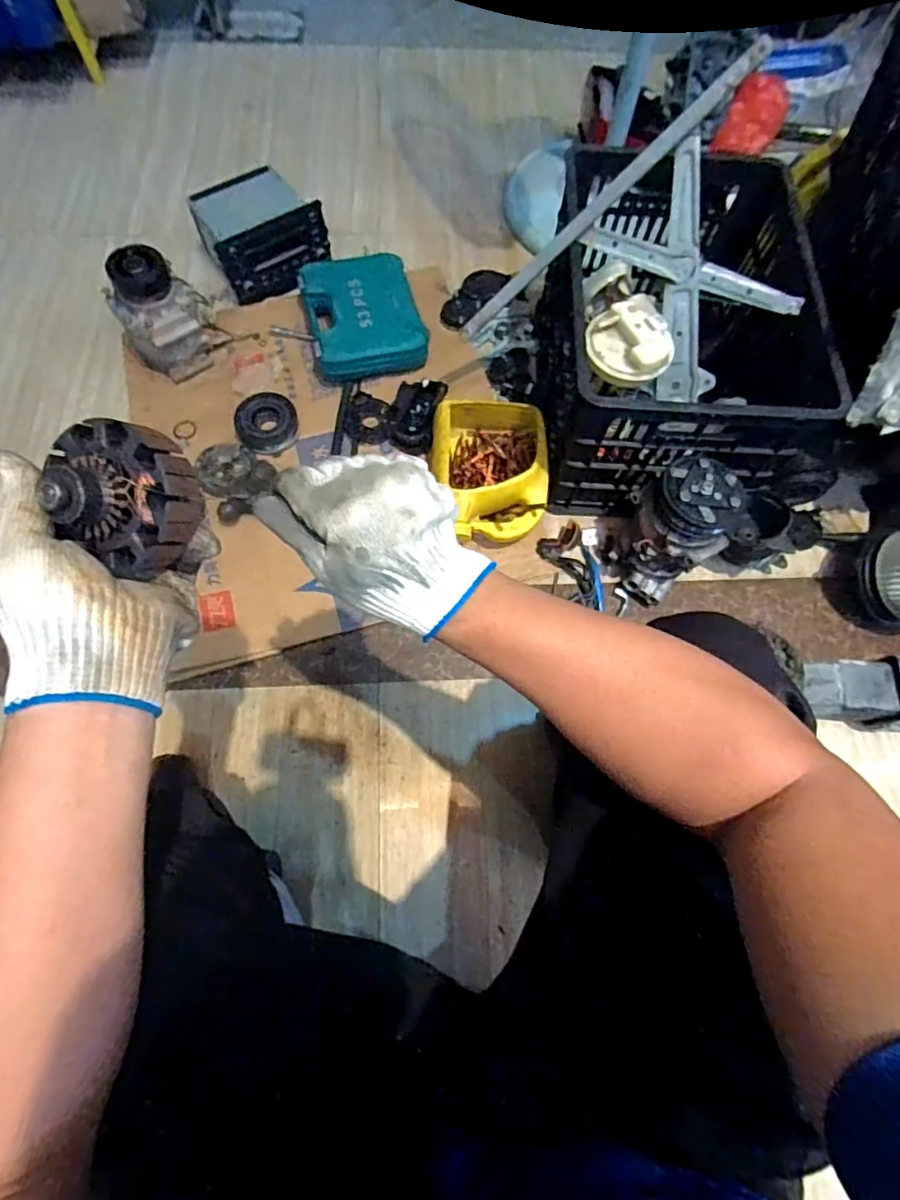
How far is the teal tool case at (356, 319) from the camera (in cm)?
102.4
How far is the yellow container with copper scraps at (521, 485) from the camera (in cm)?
87.9
